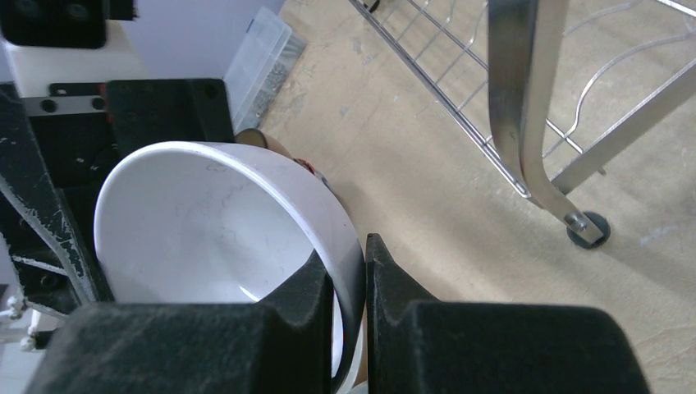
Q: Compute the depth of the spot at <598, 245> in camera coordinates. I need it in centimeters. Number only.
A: 22.4
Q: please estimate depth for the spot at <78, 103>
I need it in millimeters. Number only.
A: 172
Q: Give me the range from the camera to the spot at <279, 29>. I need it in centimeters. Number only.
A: 55.8
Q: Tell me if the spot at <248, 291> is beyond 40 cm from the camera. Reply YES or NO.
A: NO.
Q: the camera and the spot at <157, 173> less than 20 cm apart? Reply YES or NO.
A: YES.
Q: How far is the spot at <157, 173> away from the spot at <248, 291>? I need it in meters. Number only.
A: 0.072
